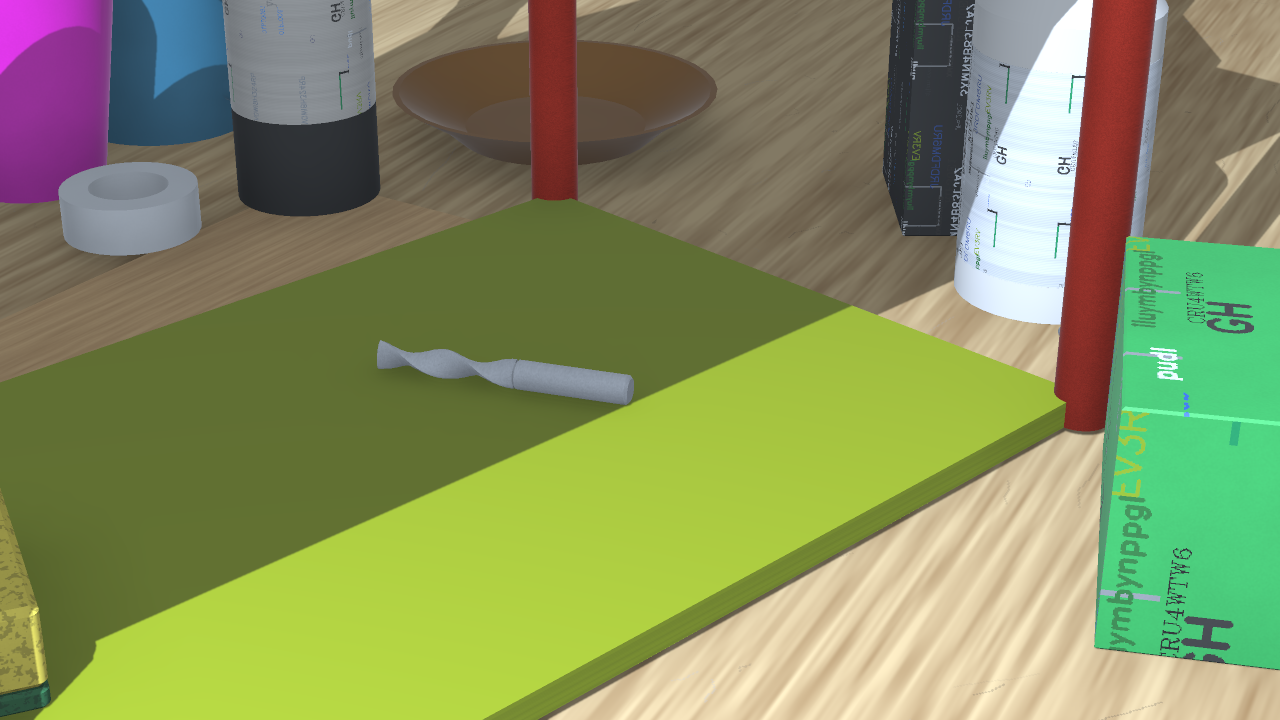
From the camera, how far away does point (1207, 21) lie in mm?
1146

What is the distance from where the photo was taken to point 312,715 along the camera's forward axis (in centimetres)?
54.3

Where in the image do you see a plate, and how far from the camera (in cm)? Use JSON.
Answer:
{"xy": [604, 97], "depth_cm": 101.1}

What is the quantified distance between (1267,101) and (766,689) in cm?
56.6

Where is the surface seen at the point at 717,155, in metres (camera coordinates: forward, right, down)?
(0.953, 0.035, -0.092)

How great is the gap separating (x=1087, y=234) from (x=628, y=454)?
16.3 centimetres

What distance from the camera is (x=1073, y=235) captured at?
0.684m

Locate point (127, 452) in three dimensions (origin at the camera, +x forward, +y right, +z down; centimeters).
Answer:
(67.1, -16.2, 2.9)

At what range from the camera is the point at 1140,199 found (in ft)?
2.574

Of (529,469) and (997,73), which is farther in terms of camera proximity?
(997,73)

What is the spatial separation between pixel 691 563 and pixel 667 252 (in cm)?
23.2

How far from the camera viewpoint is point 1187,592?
580mm

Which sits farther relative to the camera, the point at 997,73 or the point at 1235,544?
the point at 997,73

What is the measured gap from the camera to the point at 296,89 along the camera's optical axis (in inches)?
33.60

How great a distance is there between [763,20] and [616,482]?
21.31 inches

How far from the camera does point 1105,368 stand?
0.699m

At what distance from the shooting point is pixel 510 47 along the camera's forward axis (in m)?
1.029

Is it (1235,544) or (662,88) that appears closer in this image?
(1235,544)
